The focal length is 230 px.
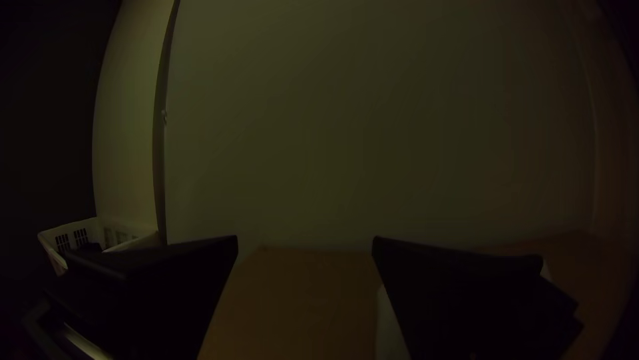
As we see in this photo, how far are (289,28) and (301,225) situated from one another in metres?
0.528

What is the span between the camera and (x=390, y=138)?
20.73 inches

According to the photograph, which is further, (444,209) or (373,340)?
(444,209)

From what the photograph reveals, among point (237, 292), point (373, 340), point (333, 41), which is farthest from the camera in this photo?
point (333, 41)

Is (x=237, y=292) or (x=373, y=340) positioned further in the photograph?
(x=237, y=292)

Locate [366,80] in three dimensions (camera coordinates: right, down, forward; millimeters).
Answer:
(150, -251, 513)

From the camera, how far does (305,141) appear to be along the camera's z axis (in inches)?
22.04

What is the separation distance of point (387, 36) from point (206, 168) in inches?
24.20

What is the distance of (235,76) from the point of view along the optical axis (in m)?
0.560

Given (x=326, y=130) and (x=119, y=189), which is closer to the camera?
(x=326, y=130)

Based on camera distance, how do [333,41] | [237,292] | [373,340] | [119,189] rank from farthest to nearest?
[119,189]
[333,41]
[237,292]
[373,340]

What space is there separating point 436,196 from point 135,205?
100.1 cm

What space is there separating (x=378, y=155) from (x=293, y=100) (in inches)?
9.74

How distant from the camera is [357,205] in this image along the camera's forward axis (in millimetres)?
564

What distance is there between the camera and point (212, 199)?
2.057 feet

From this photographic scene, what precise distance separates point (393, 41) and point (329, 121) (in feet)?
0.923

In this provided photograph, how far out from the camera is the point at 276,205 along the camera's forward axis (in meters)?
0.597

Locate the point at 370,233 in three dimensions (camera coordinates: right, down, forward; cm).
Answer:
(16.8, 13.0, 56.8)

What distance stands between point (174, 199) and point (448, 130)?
0.828 meters

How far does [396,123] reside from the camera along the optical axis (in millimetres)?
519

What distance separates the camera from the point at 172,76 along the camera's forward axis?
23.19 inches

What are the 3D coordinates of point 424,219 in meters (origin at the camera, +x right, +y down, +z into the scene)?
(0.311, 0.096, 0.539)

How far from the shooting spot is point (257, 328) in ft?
0.888
